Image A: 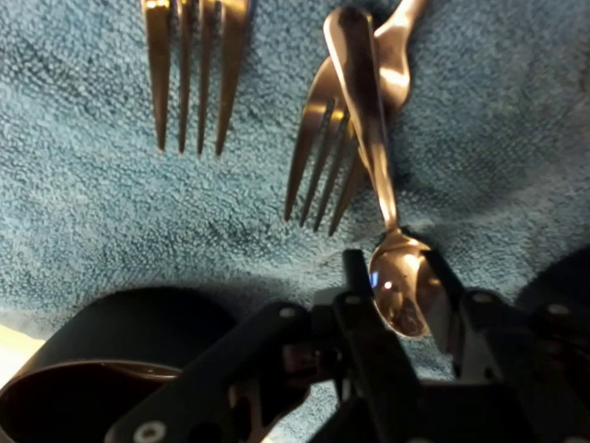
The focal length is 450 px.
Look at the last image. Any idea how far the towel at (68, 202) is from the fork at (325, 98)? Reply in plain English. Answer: Around 10.1 cm, point to point.
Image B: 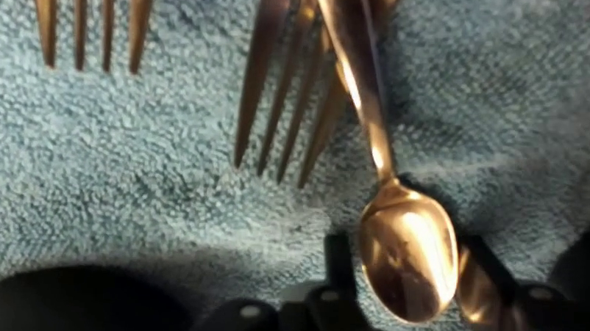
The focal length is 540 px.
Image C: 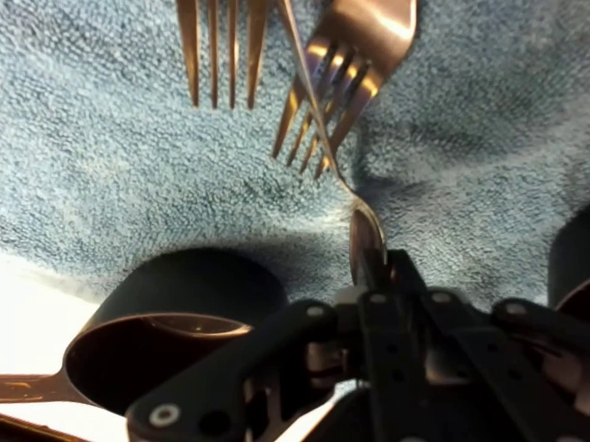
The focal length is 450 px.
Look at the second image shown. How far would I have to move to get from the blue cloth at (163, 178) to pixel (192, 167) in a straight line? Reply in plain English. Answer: The distance is about 0.9 cm.
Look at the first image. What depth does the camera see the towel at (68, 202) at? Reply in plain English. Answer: The towel at (68, 202) sits about 16.8 cm away.
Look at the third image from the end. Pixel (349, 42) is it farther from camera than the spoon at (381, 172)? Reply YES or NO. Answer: NO.
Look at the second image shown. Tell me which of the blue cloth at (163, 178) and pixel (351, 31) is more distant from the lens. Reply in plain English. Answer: The blue cloth at (163, 178) sits farther back.
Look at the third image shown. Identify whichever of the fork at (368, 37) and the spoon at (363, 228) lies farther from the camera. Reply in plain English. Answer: The spoon is further.
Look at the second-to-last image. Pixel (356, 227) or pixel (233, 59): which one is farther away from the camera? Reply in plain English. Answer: I'd go with pixel (356, 227).
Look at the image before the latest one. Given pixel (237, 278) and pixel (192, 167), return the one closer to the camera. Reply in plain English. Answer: Looks like pixel (192, 167).
